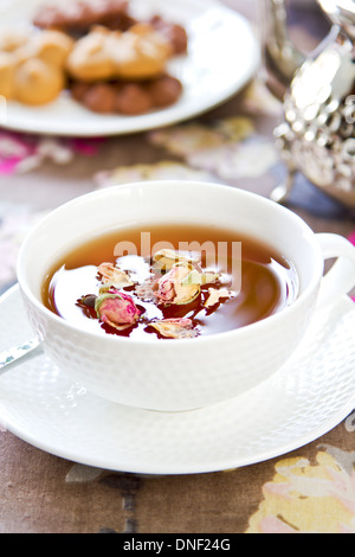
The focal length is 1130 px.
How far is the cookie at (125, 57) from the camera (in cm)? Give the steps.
Opposite edges: (67, 57), (172, 52)
True size: about 5.9 cm
Apparent size = sqrt((172 - 67)^2 + (57 - 52)^2) = 105 px
Depth = focal length * true size / apparent size = 1130 * 5.9 / 105 = 63.5 cm
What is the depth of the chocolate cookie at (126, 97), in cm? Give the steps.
Opposite edges: (73, 97), (182, 88)
True size: about 6.2 cm
Apparent size = sqrt((182 - 73)^2 + (97 - 88)^2) = 109 px
Depth = focal length * true size / apparent size = 1130 * 6.2 / 109 = 64.3 cm
